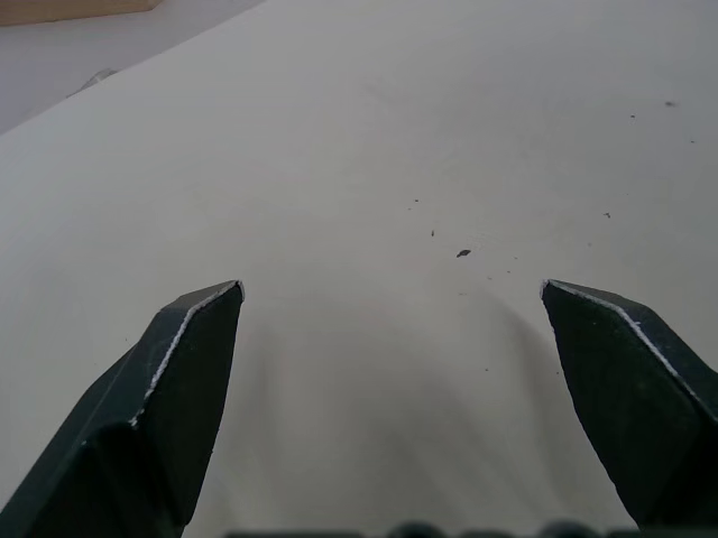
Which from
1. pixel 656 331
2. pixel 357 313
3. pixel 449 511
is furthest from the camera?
pixel 357 313

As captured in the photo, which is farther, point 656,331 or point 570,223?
point 570,223

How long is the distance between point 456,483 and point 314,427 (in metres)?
0.037

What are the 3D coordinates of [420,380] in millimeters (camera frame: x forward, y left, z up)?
(117, -16, -30)

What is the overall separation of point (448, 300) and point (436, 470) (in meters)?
0.048

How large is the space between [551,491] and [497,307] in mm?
49

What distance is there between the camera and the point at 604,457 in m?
0.076

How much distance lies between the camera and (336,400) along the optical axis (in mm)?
116

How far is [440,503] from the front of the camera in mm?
97

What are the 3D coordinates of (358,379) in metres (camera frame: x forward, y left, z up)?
(0.119, 0.000, -0.031)

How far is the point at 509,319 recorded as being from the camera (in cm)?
12.3

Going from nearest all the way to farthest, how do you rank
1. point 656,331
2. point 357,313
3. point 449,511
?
1. point 656,331
2. point 449,511
3. point 357,313

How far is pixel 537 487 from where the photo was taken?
0.094 metres

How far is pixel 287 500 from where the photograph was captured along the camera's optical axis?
0.330 ft

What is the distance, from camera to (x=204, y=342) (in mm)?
77

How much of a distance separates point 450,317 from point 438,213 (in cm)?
4.4

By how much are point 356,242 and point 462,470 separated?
0.081 metres

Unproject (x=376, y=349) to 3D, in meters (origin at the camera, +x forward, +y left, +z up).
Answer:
(0.125, -0.005, -0.024)

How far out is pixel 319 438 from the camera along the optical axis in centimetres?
11.0

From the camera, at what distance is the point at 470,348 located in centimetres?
12.0

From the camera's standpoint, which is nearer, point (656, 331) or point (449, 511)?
point (656, 331)

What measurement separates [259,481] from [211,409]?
0.116 feet

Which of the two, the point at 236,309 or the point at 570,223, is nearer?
the point at 236,309
